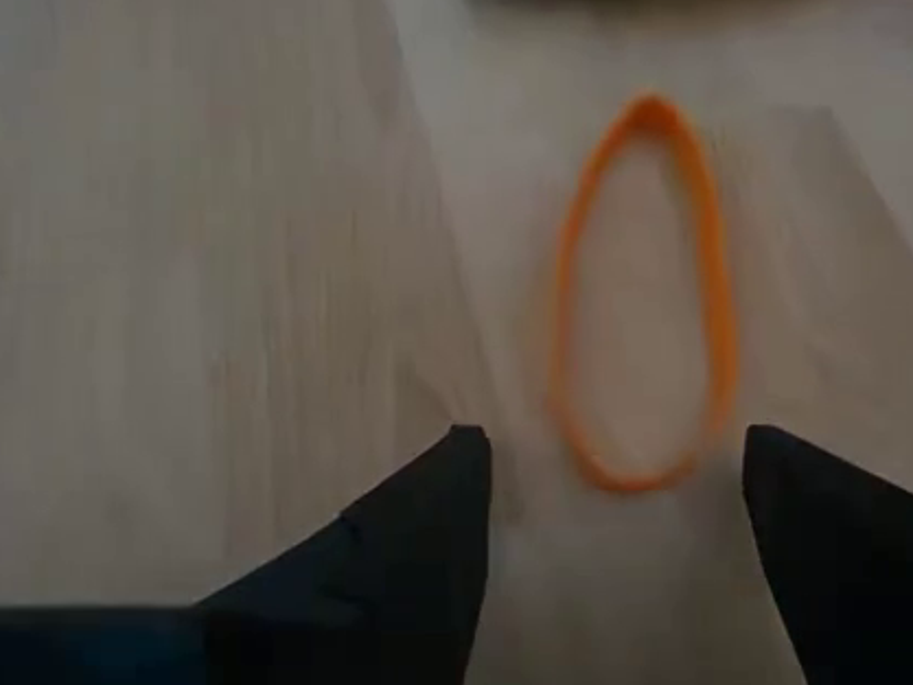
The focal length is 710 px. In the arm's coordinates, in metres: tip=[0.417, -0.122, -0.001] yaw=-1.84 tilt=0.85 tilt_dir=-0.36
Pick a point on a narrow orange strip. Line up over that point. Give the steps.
Narrow orange strip: pixel (651, 114)
Going straight down, the gripper lands at: (626, 453)
Offset right in the image ≈ 0.007 m
Offset up in the image ≈ 0.066 m
Image right, in the arm's axes = (cos(yaw), sin(yaw)) = (cos(-1.84), sin(-1.84)) = (-0.266, -0.964)
Image up, in the arm's axes = (-sin(yaw), cos(yaw)) = (0.964, -0.266)
Move = offset right × image right + offset up × image up = 0.007 × (-0.266, -0.964) + 0.066 × (0.964, -0.266) = (0.062, -0.024) m
New position = tip + move = (0.417, -0.122) + (0.062, -0.024) = (0.479, -0.146) m
Length of the move = √(0.062² + (-0.024)²) = 0.066 m
Lined up already (within 0.02 m)? 0.066 ≥ 0.02, so no
